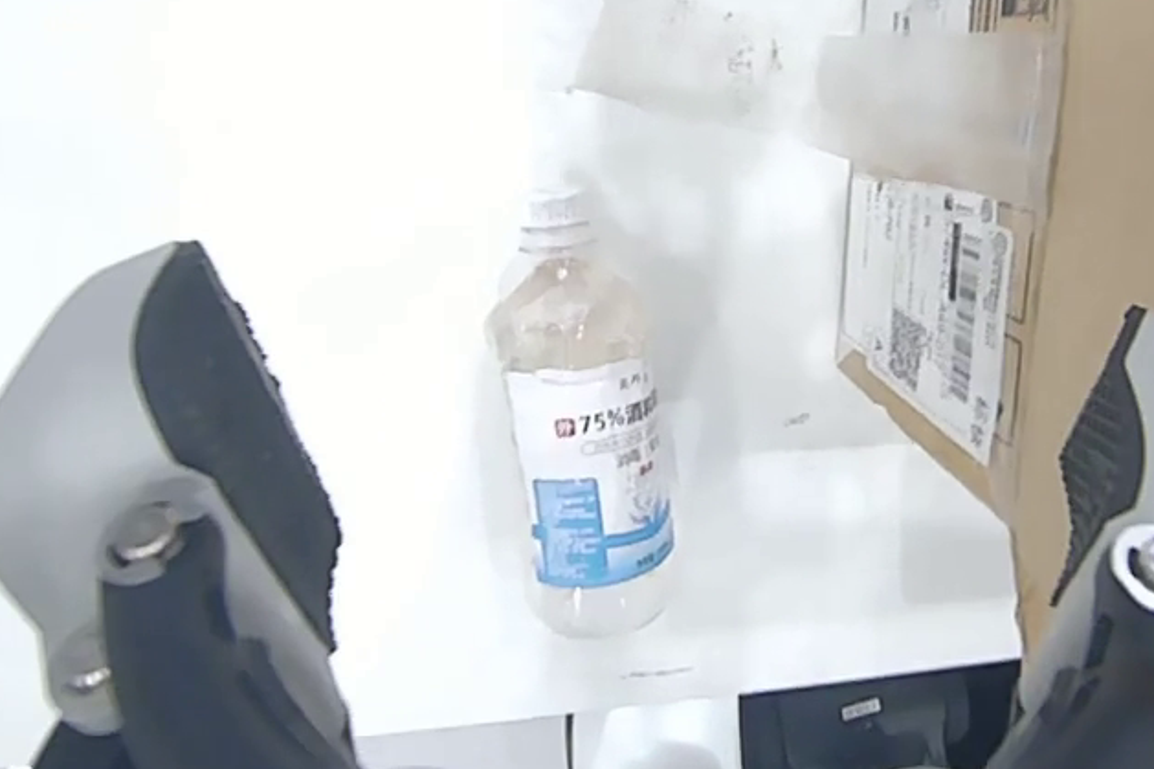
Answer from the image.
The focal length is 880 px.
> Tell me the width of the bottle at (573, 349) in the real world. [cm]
5.8
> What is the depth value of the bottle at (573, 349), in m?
0.334
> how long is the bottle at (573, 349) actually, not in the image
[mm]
179
